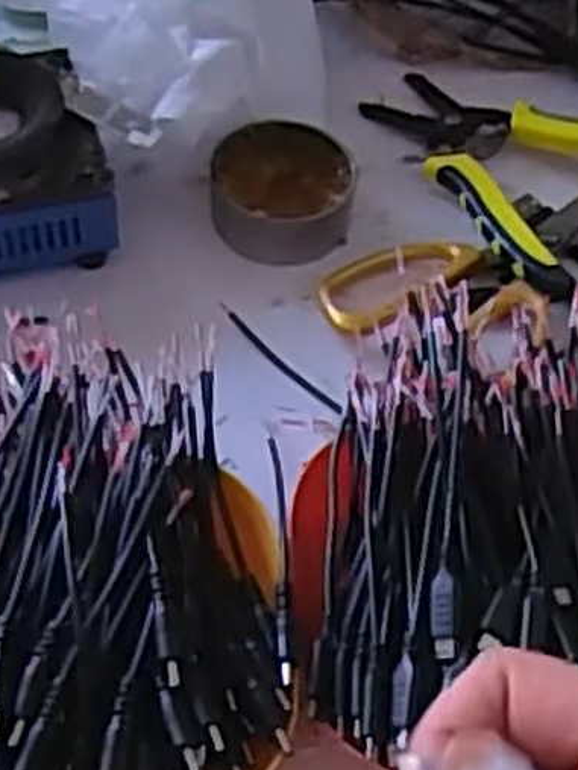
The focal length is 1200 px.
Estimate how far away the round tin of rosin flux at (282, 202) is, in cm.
53.5
